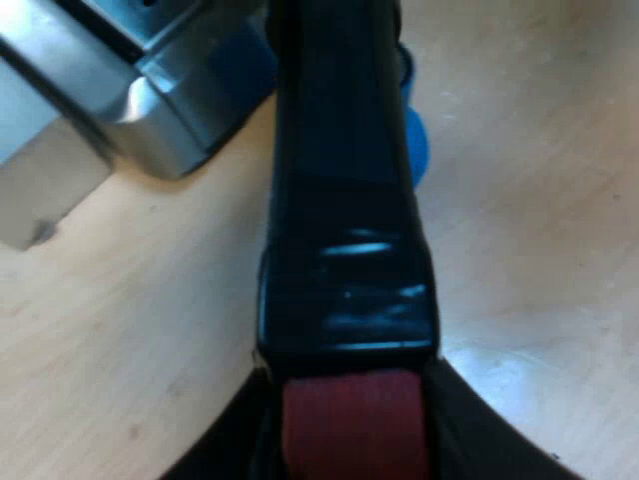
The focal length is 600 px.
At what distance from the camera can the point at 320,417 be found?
81 millimetres

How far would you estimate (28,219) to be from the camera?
244mm

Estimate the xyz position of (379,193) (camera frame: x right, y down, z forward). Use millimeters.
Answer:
(8, -10, 94)

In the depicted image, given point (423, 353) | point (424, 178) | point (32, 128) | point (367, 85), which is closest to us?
point (423, 353)

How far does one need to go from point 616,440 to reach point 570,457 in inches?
0.74

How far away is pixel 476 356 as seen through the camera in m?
0.242

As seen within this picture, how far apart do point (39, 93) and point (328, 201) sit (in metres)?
0.174

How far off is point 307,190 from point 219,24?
0.155 m

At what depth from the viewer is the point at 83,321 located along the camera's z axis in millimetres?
249

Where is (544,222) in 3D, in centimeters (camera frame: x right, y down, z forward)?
(9.2, -1.4, 25.7)

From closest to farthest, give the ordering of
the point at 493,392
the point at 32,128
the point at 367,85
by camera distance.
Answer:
the point at 367,85
the point at 32,128
the point at 493,392

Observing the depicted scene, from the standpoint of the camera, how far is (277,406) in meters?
0.083

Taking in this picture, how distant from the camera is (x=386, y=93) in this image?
104 millimetres

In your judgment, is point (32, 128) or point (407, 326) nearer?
point (407, 326)

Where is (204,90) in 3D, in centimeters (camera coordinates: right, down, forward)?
(-4.7, -6.3, 23.1)

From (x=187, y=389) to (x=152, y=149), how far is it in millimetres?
95

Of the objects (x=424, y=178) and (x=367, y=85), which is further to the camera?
(x=424, y=178)

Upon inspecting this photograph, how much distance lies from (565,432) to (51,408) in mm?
199

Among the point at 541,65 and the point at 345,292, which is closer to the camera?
the point at 345,292

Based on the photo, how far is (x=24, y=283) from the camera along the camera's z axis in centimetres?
25.4

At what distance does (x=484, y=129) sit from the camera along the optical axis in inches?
10.62

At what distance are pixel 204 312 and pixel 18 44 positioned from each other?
0.401 feet

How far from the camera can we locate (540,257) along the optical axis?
0.252 meters
